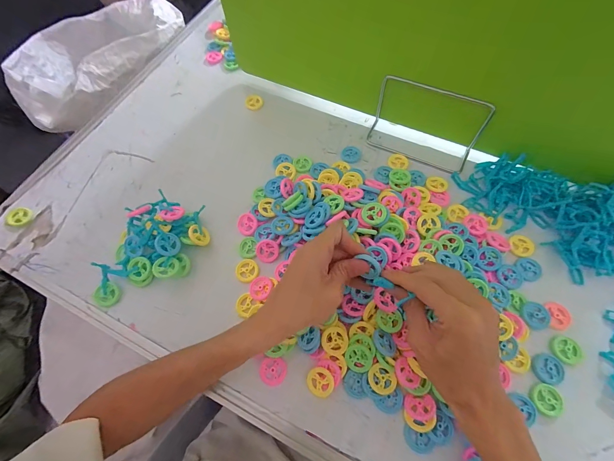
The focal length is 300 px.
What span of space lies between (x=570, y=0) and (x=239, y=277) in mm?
541

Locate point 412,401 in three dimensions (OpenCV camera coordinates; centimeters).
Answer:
(10.9, 17.6, 30.8)

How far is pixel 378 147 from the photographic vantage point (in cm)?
46.4

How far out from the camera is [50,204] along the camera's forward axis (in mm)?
450

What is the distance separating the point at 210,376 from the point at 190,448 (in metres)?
0.226

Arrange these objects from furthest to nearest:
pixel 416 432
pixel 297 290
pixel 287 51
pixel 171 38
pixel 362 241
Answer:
pixel 171 38 > pixel 287 51 > pixel 362 241 > pixel 416 432 > pixel 297 290

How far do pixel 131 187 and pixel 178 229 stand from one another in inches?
5.39

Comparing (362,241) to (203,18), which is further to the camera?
(203,18)

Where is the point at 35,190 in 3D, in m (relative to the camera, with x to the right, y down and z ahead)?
(-0.413, -0.061, 0.455)

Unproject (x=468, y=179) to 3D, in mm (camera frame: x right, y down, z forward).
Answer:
(230, -73, 424)

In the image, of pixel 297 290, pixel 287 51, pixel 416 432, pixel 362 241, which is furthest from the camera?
pixel 287 51

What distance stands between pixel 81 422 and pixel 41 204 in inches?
13.30

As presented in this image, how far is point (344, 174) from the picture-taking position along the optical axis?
0.422 meters

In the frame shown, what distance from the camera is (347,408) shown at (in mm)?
312

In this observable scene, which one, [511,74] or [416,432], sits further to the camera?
[511,74]

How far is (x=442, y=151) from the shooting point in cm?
45.7

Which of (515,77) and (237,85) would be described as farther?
(237,85)

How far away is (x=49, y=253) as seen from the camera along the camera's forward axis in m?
0.420

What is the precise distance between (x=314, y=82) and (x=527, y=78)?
13.16 inches

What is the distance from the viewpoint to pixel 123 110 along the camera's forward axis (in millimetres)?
525

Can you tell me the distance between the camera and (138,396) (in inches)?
10.69

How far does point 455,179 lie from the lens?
426 millimetres

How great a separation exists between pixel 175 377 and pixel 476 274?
337 millimetres
